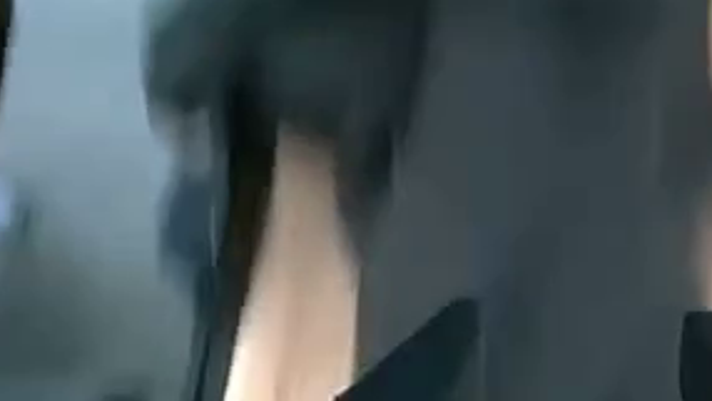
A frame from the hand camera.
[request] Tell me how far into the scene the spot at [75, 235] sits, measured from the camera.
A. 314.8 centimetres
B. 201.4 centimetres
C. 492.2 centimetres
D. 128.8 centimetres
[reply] D.
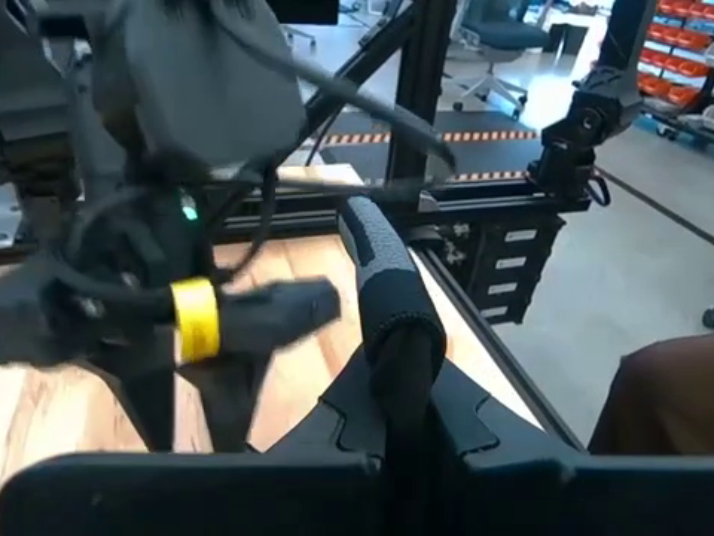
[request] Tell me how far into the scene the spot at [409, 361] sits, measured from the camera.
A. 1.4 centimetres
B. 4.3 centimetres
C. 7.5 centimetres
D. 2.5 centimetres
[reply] C.
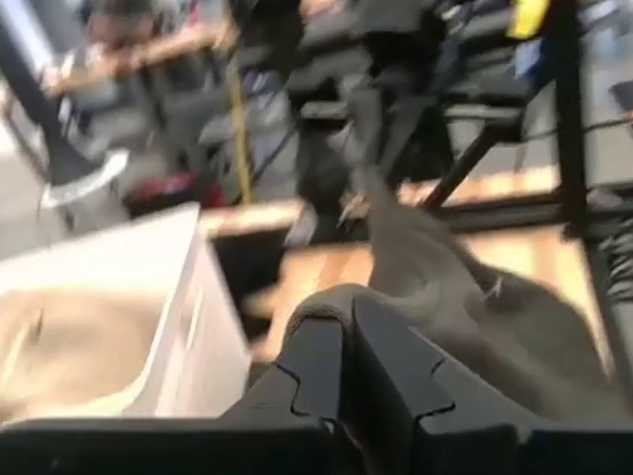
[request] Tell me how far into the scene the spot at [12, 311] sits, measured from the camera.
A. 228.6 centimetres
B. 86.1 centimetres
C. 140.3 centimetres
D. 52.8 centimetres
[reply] D.
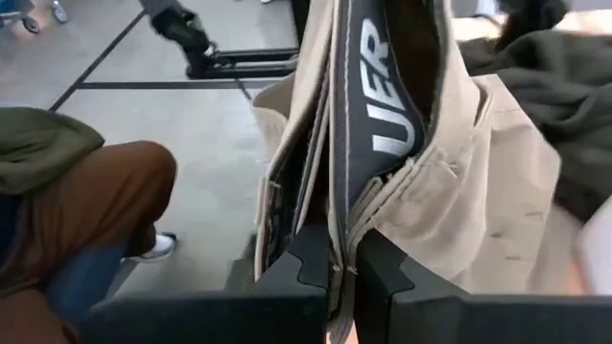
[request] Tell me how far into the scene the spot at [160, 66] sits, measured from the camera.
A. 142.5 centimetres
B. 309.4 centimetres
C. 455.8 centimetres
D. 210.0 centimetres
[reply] D.
